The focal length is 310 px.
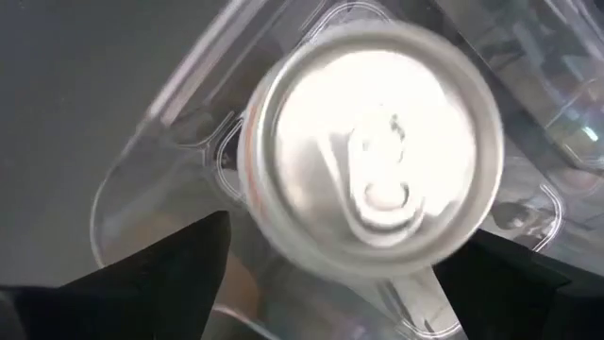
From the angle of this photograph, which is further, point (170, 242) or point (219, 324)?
point (219, 324)

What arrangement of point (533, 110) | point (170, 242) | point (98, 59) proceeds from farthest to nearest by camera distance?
point (533, 110) > point (98, 59) > point (170, 242)

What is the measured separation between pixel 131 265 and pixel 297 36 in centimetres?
15.8

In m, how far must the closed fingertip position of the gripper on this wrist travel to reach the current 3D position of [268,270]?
0.123

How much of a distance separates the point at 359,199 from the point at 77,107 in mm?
189

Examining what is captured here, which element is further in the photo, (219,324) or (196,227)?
(219,324)

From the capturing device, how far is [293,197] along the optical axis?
0.073 m

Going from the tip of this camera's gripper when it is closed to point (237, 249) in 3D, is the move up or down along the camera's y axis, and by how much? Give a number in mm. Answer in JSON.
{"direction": "down", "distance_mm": 33}

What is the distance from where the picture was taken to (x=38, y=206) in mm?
192

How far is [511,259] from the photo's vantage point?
70 mm

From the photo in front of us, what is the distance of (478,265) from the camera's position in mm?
81

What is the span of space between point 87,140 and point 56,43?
5.5 centimetres

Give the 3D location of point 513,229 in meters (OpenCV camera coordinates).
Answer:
(0.156, 0.042, 0.226)

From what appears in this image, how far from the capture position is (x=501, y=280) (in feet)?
0.239

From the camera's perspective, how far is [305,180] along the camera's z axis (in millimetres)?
73

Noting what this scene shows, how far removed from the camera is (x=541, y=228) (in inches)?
8.97

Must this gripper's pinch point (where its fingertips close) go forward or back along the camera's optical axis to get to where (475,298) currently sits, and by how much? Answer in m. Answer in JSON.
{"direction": "back", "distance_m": 0.027}

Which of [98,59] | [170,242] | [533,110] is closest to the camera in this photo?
[170,242]

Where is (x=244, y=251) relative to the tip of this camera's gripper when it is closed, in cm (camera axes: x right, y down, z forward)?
(-5.1, 3.5, 10.2)

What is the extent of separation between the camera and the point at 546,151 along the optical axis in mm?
213

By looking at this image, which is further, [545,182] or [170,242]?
[545,182]

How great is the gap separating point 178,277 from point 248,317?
176mm

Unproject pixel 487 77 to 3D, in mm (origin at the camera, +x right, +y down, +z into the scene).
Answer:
(119, -62, 197)

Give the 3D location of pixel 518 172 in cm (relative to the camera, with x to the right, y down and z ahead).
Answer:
(15.2, -0.1, 21.5)

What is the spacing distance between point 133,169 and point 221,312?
0.383 feet

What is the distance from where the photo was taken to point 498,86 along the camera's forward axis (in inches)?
7.83
